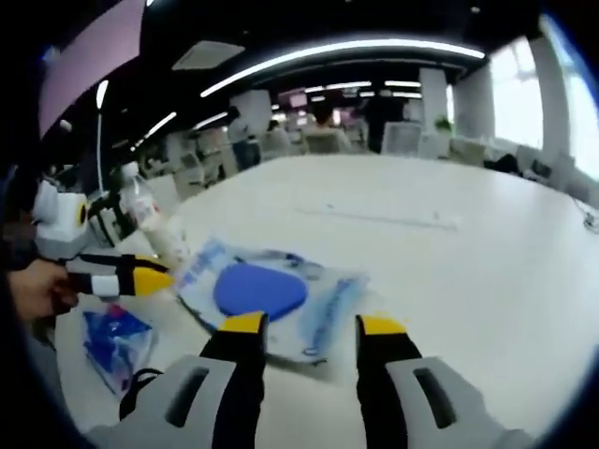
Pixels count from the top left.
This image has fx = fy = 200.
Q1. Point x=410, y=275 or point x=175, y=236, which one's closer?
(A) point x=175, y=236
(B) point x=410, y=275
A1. B

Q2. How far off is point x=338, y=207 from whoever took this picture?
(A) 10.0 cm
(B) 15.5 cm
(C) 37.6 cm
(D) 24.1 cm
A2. C

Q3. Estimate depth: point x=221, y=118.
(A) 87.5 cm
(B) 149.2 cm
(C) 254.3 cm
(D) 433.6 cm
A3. D

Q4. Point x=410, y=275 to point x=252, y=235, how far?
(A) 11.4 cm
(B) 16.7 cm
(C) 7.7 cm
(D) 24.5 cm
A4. D

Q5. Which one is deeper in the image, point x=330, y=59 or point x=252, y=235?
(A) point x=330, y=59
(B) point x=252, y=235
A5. A

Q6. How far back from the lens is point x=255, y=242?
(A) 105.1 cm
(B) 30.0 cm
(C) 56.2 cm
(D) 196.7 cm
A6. B

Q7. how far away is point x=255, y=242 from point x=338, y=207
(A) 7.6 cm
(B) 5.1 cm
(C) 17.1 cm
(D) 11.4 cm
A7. C

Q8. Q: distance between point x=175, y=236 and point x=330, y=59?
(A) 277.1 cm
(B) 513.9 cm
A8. B

